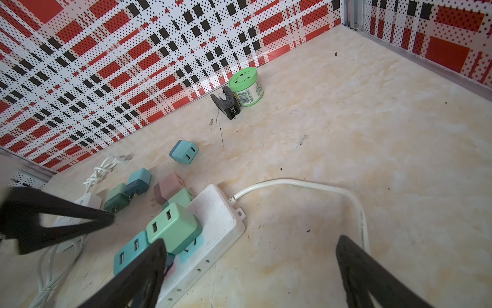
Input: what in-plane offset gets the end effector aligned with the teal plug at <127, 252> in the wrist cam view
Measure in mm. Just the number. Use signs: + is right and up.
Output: [-126, -83]
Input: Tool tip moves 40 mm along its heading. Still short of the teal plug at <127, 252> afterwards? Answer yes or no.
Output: yes
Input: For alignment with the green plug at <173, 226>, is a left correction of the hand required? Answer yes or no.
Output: yes
